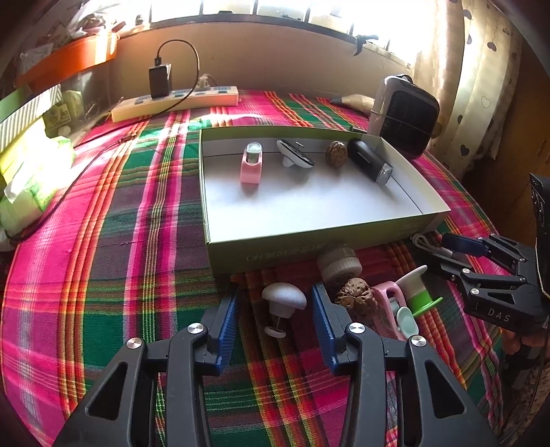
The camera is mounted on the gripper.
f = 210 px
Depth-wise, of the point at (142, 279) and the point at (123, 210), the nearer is the point at (142, 279).
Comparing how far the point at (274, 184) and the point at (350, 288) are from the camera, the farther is the point at (274, 184).
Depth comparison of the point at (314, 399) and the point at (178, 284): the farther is the point at (178, 284).
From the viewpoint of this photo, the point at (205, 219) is 4 inches away.
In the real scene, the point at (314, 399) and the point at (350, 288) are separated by 3 inches, point to point.
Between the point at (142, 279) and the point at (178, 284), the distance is 1 inch.
